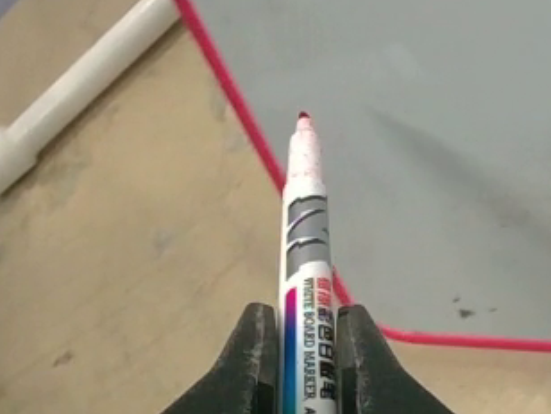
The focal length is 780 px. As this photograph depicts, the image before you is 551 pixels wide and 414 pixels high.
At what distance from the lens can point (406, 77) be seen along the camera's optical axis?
8.81 inches

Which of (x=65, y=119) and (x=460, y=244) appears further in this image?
(x=65, y=119)

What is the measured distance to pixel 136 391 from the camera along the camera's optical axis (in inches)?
15.93

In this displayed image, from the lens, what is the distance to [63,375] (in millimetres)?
440

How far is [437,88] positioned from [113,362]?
0.27m

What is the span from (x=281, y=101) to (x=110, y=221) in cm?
25.3

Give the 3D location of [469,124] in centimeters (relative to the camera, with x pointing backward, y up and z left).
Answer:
(-22.6, 2.4, -5.7)

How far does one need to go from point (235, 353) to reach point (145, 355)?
29.6cm

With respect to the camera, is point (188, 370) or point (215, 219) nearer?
point (188, 370)

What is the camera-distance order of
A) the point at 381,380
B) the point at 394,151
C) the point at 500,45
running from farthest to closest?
the point at 394,151 > the point at 500,45 > the point at 381,380

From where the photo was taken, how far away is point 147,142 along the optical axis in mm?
493

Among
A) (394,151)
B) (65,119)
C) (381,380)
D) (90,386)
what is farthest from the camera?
(65,119)

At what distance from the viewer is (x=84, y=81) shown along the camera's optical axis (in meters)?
0.53

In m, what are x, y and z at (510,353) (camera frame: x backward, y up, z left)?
(-0.305, -0.059, -0.095)

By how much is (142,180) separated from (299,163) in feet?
1.04

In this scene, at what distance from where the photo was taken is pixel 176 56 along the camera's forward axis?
518 millimetres

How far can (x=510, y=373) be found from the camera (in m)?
0.30

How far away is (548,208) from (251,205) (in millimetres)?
209

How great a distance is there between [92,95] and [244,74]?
12.10 inches

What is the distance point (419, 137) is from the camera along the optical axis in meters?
0.24

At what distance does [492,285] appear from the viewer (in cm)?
27.0

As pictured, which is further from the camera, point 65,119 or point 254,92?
point 65,119

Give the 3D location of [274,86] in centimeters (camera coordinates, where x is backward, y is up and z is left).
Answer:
(-24.8, 3.8, 0.0)
